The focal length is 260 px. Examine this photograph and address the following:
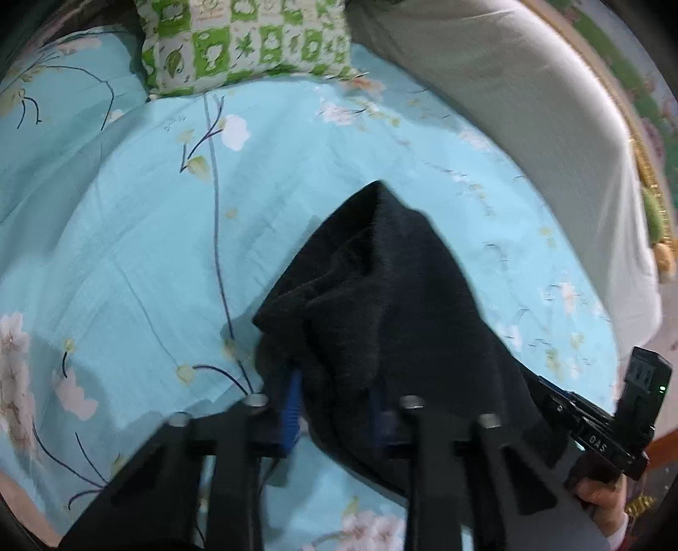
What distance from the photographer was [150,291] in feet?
0.326

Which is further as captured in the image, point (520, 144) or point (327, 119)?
point (520, 144)

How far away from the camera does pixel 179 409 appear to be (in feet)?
0.288

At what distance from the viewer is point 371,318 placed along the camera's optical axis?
0.106 meters

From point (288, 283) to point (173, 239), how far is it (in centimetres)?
6.4

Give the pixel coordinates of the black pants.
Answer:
(382, 297)

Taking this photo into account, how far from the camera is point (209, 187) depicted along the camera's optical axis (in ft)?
0.432

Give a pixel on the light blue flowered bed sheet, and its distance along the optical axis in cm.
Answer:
[148,254], 10.3 cm

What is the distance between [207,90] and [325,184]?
0.466ft

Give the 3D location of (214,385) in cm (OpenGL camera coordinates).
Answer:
(-5.2, -4.4, -9.9)

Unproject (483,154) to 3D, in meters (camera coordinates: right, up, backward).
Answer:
(0.268, 0.234, -0.369)

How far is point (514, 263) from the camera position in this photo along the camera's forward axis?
29.4 centimetres

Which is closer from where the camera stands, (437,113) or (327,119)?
(327,119)

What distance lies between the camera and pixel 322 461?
0.343 ft

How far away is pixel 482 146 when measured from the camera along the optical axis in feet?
1.234

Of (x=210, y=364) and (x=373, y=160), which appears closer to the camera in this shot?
(x=210, y=364)

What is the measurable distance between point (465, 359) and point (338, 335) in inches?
3.11

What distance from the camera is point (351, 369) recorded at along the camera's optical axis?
0.096m

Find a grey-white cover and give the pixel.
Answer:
[530,106]
